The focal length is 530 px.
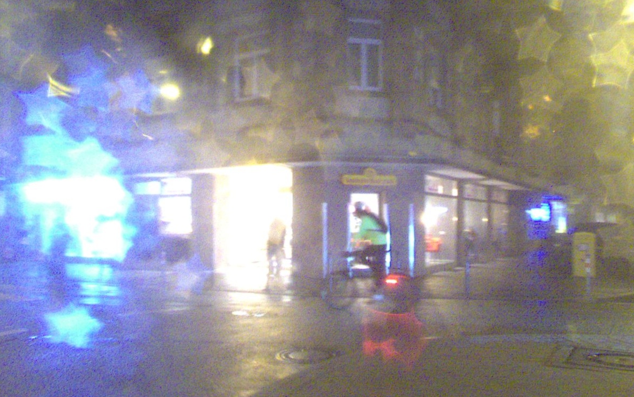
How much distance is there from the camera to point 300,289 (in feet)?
40.8

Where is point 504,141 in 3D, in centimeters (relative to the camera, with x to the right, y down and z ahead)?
(795, -233, 2298)

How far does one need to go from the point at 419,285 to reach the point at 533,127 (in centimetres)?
2488

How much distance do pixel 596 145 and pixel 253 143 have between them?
58.1 m

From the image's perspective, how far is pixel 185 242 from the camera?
55.9 ft

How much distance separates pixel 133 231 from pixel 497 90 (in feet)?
53.9

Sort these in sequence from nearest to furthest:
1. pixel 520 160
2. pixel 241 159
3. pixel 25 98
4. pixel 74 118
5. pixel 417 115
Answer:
pixel 241 159
pixel 417 115
pixel 74 118
pixel 25 98
pixel 520 160

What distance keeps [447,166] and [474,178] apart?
4.36 meters

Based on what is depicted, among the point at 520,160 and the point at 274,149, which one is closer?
the point at 274,149

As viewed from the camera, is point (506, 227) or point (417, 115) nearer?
point (417, 115)

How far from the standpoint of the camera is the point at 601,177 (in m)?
65.7

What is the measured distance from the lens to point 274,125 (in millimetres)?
15423

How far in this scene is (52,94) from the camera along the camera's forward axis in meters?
21.7

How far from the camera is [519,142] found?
27641mm

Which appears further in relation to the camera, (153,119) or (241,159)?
(153,119)

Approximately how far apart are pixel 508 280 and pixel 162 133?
1170 cm

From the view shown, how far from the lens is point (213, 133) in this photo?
1647cm

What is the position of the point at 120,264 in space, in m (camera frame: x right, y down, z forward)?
(-6.96, 2.26, 18.70)

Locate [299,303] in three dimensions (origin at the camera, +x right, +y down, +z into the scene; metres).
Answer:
(-0.47, 2.80, 14.58)

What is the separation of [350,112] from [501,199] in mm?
11224

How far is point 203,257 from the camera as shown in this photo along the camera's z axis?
16581 millimetres

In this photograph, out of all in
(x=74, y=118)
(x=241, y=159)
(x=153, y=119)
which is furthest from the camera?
(x=74, y=118)

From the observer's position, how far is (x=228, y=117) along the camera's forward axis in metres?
16.4
